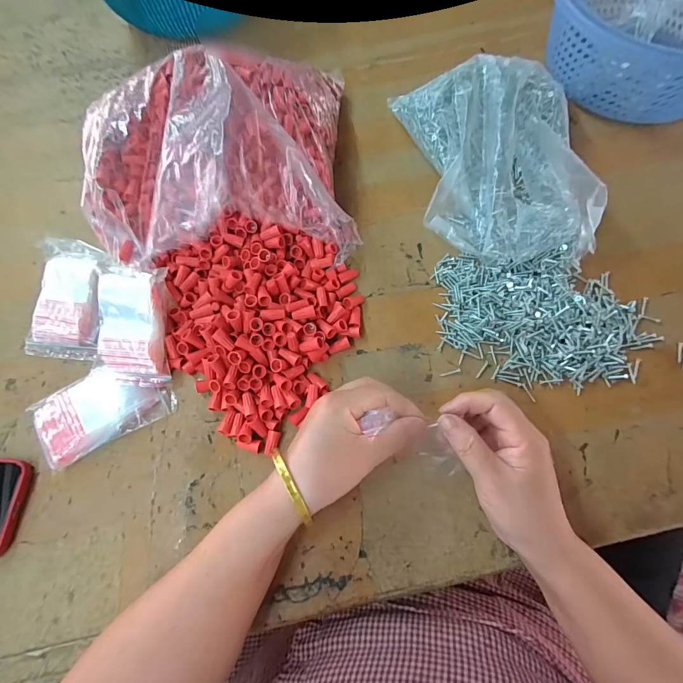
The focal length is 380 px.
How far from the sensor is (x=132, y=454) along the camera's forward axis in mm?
349

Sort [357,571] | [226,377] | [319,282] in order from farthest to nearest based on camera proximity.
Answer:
[319,282] > [226,377] > [357,571]

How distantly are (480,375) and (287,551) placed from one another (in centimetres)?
23.5

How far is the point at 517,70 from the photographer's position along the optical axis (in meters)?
0.408

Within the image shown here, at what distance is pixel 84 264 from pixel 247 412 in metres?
0.238

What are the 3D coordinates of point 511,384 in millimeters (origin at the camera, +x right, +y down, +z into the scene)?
(162, 41, 357)

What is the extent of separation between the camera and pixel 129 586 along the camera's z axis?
0.310m

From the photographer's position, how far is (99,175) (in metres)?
0.364

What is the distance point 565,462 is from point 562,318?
0.440ft

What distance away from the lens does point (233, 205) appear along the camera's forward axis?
0.391 meters

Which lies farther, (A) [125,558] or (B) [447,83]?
(B) [447,83]

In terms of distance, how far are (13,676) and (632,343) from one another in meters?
0.602

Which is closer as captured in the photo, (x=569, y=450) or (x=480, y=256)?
(x=569, y=450)

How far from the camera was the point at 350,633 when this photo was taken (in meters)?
0.306

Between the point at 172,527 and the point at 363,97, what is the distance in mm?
544

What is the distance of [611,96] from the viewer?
1.446 feet

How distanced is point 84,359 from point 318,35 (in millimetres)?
542

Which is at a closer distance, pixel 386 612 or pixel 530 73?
pixel 386 612

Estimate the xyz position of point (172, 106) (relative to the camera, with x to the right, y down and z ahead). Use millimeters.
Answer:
(-168, -234, 374)

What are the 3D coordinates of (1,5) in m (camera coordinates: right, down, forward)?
(-0.541, -0.535, 0.597)

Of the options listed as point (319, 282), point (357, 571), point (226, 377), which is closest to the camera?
point (357, 571)

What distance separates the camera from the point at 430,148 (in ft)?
1.404

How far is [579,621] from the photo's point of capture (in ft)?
0.841
